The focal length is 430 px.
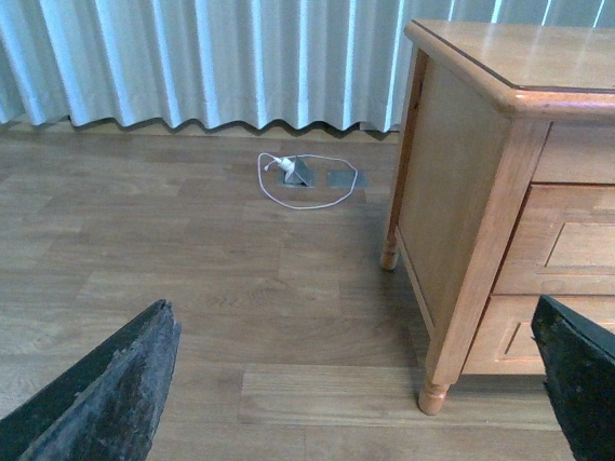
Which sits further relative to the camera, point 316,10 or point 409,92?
point 316,10

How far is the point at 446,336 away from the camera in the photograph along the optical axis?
0.56 meters

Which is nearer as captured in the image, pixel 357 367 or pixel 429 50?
pixel 429 50

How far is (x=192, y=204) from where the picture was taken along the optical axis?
1.16m

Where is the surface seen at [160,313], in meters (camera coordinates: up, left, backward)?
(-0.018, 0.031, -0.091)

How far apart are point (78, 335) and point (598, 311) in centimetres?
82.9

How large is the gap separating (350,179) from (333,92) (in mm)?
370

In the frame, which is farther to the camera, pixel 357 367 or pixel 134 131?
pixel 134 131

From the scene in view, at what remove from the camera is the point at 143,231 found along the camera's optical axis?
41.52 inches

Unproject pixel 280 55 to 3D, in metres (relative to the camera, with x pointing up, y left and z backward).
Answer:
(0.582, 0.090, -1.430)

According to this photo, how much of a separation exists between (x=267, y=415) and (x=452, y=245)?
1.255 ft

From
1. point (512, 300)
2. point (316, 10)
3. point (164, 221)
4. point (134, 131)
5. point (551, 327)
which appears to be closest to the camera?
point (551, 327)

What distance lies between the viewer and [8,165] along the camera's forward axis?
1295mm

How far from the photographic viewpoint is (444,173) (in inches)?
22.43

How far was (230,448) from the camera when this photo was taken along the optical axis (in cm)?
61.7

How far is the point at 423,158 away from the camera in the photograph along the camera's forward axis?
0.69 m

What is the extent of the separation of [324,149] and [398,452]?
107.0 cm

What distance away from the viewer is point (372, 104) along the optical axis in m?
1.54

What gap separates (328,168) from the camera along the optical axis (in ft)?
4.54

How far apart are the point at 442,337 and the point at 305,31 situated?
1.11 metres

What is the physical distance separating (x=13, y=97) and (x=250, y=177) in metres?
0.90

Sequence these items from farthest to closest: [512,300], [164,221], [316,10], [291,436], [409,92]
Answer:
[316,10], [164,221], [409,92], [291,436], [512,300]

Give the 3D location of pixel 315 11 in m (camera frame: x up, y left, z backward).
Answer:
(0.687, -0.023, -1.344)
